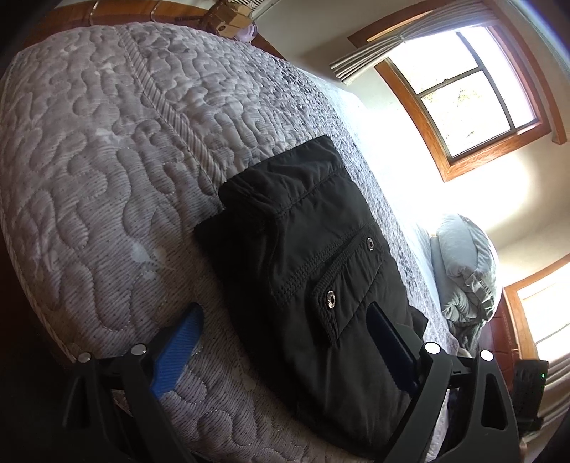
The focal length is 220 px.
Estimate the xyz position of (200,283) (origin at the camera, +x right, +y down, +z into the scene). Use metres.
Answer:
(-0.049, 0.024, 0.119)

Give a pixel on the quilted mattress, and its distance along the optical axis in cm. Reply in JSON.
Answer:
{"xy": [106, 150], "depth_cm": 9.1}

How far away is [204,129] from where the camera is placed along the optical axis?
0.153 metres

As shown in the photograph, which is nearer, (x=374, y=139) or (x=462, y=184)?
(x=374, y=139)

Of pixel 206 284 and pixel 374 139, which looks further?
pixel 374 139

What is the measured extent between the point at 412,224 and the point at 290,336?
1.088 meters

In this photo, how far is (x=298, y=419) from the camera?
0.116 meters

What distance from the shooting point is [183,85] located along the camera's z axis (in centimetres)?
14.9

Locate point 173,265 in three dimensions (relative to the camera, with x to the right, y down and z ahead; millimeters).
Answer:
(-61, 13, 109)

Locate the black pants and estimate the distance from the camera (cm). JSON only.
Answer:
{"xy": [314, 256], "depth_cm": 13.9}

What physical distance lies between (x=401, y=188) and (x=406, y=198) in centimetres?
6.9

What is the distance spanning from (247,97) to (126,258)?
0.213 metres

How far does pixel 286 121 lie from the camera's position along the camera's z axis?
26.4 centimetres

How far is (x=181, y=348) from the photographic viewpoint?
0.260 ft

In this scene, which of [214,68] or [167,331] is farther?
[214,68]

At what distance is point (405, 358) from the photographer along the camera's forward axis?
70 millimetres

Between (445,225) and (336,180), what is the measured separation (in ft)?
4.878

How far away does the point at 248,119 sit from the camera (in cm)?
18.8

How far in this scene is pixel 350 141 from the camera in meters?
0.583
